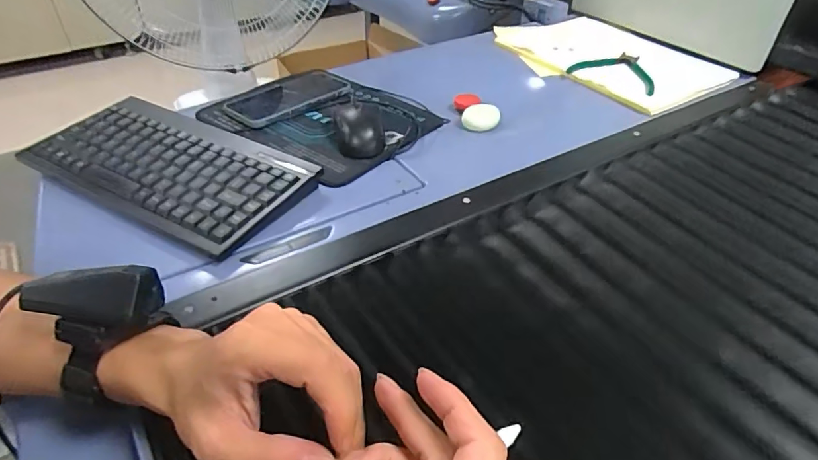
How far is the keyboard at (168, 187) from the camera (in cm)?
51.8
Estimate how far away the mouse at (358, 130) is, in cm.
59.4
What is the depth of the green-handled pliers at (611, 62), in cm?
77.6
